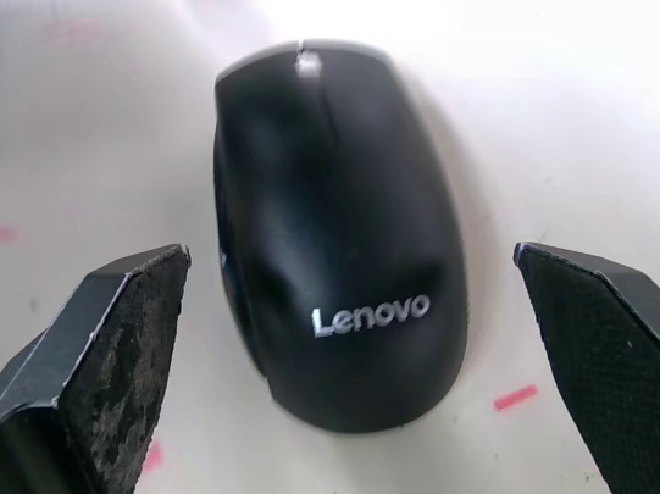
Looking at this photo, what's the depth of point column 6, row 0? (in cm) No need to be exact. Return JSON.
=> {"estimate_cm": 24}
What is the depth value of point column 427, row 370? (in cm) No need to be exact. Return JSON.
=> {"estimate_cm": 12}
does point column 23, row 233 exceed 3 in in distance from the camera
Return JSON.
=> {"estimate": true}
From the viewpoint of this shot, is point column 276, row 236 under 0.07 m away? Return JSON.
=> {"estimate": false}
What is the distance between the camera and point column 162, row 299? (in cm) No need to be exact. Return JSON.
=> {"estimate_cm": 8}
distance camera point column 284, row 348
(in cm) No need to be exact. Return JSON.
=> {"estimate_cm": 12}
